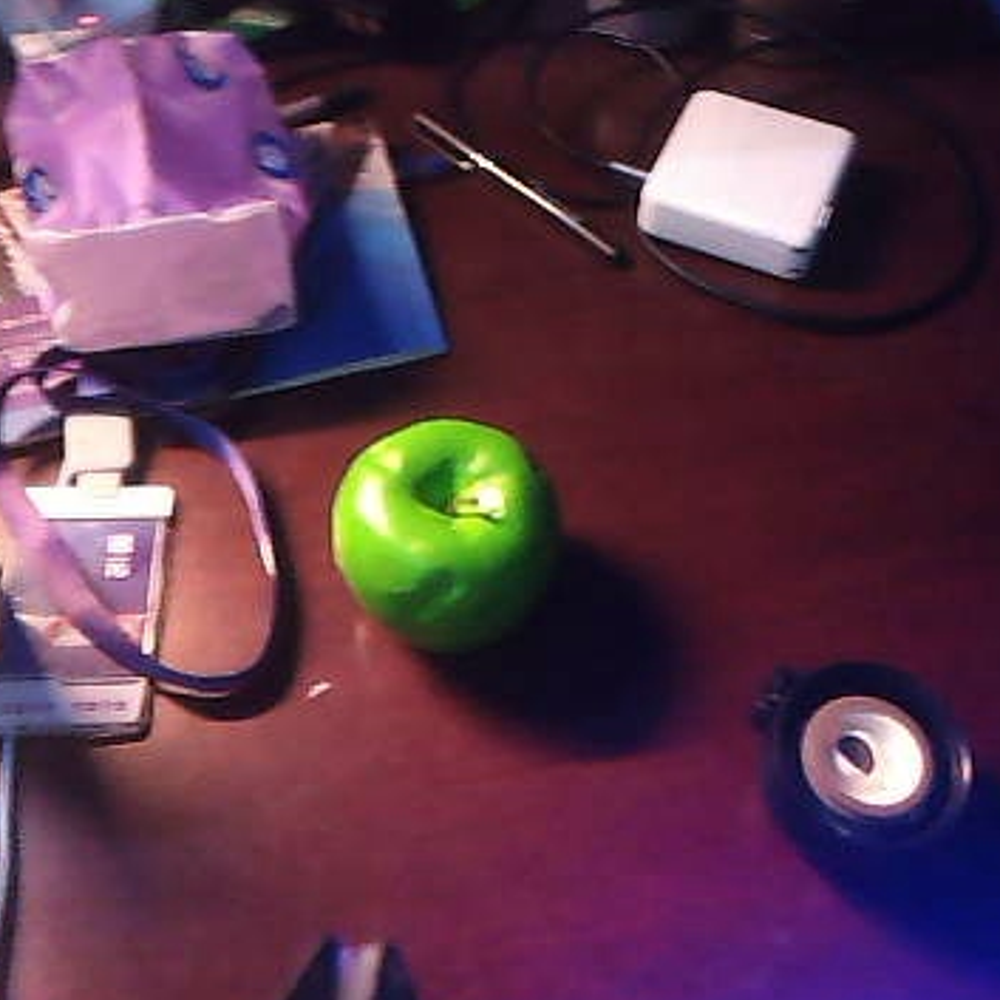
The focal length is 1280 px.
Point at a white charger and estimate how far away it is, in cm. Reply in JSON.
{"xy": [743, 182], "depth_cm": 57.9}
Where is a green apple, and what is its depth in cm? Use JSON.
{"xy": [446, 531], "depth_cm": 42.8}
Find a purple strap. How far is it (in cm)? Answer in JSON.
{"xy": [63, 579], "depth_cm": 49.2}
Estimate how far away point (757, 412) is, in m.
0.541
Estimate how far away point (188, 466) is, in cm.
53.3
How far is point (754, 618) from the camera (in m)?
0.485
